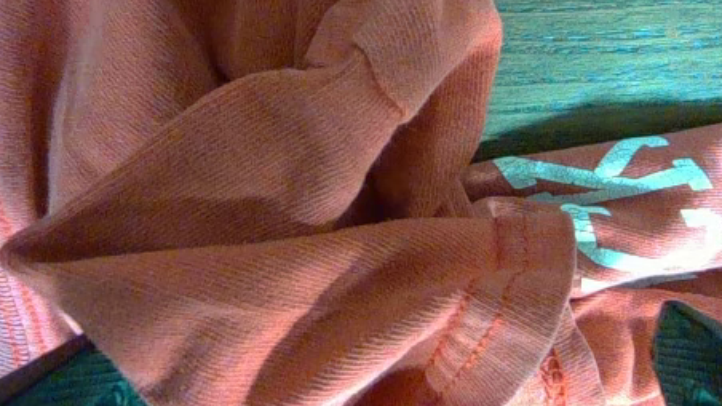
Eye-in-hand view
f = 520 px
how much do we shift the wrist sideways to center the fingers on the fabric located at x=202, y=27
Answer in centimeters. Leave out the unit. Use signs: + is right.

-4.2

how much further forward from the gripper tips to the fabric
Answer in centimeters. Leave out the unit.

3.6

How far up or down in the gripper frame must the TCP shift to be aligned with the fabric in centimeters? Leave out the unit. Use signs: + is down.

-4.7

